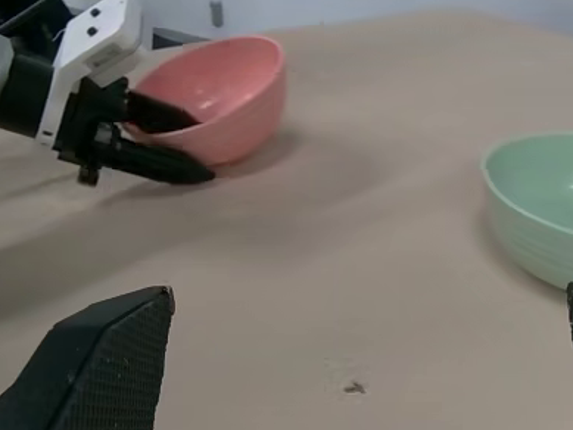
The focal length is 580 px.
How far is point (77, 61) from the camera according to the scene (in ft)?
1.088

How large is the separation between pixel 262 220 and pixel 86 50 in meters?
0.138

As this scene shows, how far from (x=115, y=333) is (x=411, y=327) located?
215 mm

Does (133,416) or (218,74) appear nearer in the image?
(133,416)

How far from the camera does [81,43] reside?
33.5cm

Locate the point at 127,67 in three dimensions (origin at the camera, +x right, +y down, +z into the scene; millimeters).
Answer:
(-92, -86, 345)

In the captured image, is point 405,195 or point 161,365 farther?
point 405,195

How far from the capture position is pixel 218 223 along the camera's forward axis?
360 mm

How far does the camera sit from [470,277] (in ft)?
0.990

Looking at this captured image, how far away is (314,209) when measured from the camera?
14.61 inches

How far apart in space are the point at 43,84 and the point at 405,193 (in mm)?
229

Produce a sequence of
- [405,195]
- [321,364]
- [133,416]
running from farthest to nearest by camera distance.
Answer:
1. [405,195]
2. [321,364]
3. [133,416]

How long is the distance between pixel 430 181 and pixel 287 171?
0.100m

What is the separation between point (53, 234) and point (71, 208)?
3.1 centimetres

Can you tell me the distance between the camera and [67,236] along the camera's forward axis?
35.2 centimetres

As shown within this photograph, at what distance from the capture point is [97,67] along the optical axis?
0.339m

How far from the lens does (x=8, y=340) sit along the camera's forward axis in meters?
0.280

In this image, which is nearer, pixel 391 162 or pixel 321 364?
pixel 321 364

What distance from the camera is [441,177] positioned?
39.9 cm

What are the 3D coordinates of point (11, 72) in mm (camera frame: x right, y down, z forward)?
(-155, -80, 337)

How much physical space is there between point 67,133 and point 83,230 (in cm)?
5.8

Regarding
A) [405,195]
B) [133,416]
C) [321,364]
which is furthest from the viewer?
[405,195]

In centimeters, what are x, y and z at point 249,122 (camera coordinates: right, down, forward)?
(-2.5, -6.3, 40.5)
